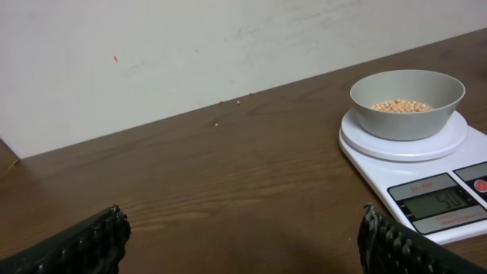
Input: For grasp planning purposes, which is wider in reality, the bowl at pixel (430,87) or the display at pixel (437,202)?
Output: The bowl
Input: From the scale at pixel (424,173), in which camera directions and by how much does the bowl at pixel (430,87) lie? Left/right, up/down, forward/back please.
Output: Right 4.8 cm, up 10.4 cm and forward 5.6 cm
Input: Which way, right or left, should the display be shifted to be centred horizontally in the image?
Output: Left
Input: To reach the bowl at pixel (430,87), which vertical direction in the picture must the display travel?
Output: Up
